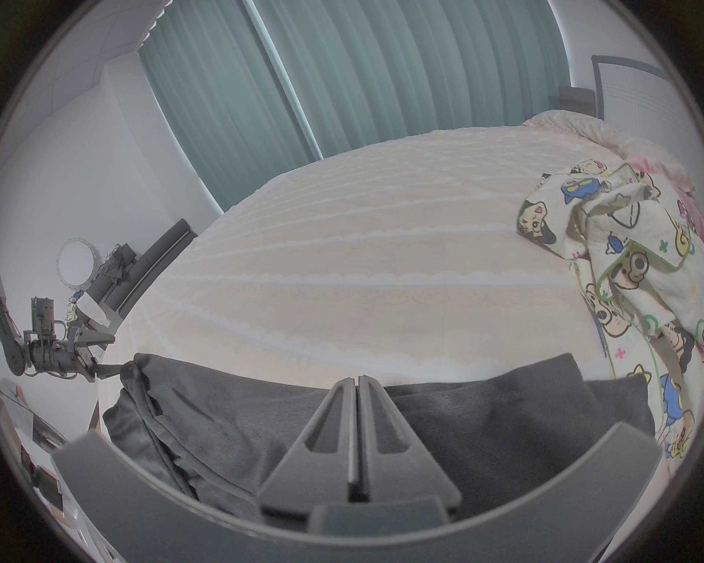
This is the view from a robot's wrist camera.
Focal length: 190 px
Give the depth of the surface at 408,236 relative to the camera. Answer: 20.9 centimeters.
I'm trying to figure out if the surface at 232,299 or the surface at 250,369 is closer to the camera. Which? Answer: The surface at 250,369.
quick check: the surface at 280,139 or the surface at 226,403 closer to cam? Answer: The surface at 226,403.
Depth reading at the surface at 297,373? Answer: 13.8 centimeters.
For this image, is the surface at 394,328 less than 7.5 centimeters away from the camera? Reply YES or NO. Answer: NO.
